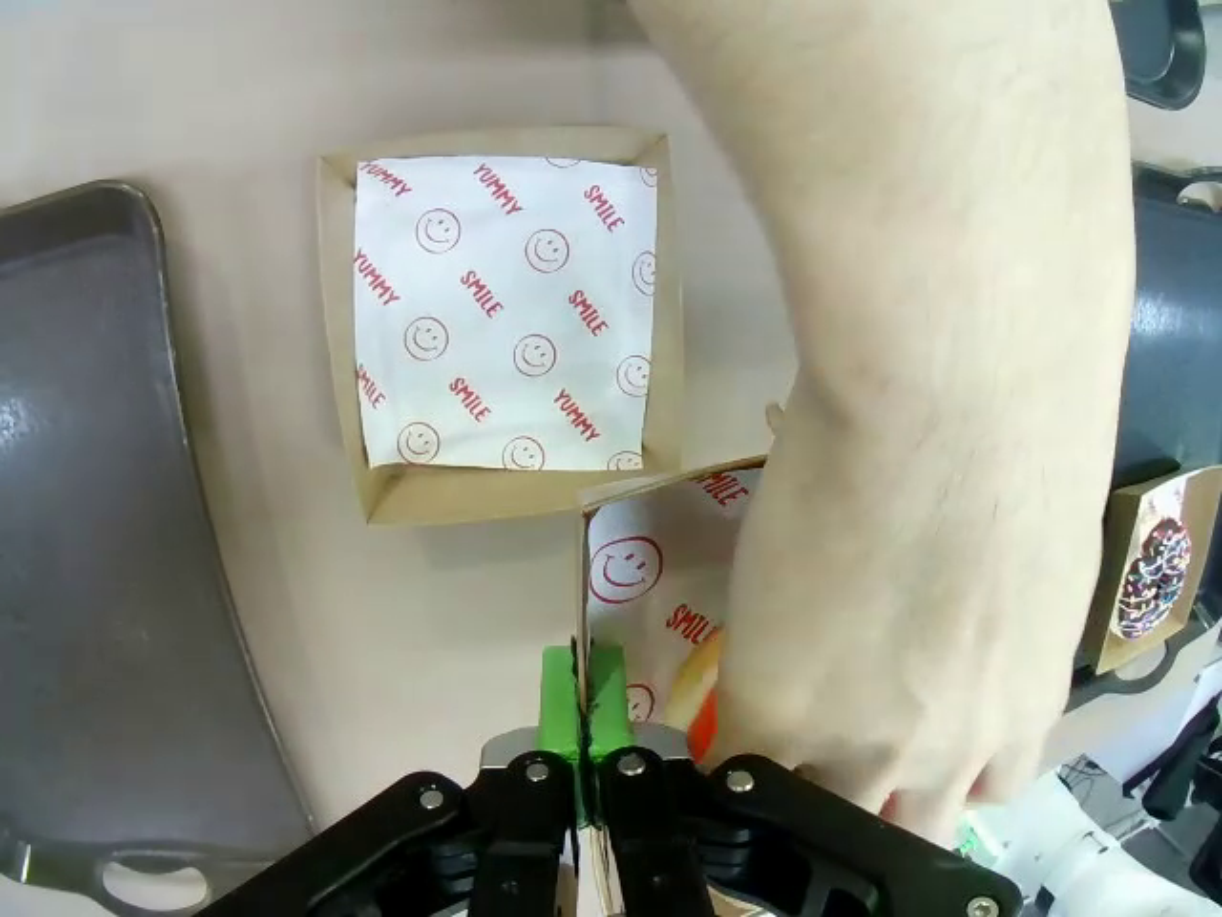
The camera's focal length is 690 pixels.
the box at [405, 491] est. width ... 14 cm
